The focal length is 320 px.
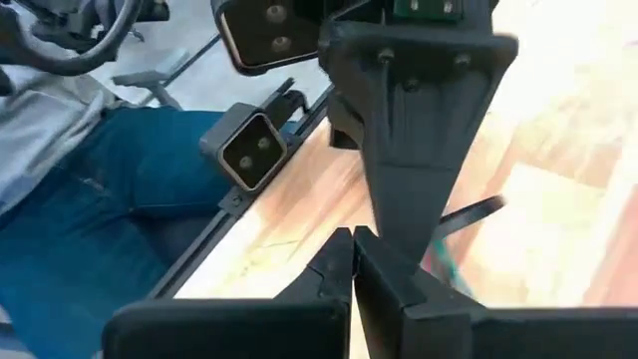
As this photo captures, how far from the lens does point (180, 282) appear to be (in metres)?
0.222

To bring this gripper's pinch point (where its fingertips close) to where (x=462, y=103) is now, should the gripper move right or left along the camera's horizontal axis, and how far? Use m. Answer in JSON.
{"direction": "right", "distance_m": 0.044}

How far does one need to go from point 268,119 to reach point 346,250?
0.157m

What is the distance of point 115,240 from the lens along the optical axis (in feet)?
1.530

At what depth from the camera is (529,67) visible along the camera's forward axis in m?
0.229

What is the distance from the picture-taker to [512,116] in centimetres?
21.2

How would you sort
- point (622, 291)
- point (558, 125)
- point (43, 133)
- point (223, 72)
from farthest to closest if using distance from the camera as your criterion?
1. point (223, 72)
2. point (43, 133)
3. point (558, 125)
4. point (622, 291)

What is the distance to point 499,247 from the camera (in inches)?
6.66

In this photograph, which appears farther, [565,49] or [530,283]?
[565,49]

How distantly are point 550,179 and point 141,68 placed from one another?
2.692 ft

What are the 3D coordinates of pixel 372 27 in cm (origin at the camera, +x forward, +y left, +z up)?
(11.9, -1.9, 5.8)

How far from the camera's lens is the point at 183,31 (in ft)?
6.649

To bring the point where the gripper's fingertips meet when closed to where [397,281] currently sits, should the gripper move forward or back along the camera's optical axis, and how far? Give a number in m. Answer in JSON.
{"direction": "back", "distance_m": 0.041}

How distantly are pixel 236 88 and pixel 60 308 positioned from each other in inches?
50.13

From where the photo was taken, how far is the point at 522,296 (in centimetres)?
15.4

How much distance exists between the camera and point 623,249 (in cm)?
15.1

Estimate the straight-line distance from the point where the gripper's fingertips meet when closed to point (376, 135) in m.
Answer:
0.042

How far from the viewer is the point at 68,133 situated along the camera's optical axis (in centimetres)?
53.5

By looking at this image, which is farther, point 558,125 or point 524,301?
point 558,125

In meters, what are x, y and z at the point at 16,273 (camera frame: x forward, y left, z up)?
(0.455, 0.433, -0.129)

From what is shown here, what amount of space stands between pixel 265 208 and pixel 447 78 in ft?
0.505

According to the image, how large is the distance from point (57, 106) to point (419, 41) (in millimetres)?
642

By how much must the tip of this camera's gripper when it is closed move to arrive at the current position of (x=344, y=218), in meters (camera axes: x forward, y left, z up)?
(0.100, -0.005, -0.005)

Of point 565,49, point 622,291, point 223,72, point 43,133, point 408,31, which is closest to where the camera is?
point 408,31

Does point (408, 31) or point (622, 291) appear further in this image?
point (622, 291)

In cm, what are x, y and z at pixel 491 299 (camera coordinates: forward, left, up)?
(15.7, -8.4, -5.7)

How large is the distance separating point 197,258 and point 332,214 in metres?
0.102
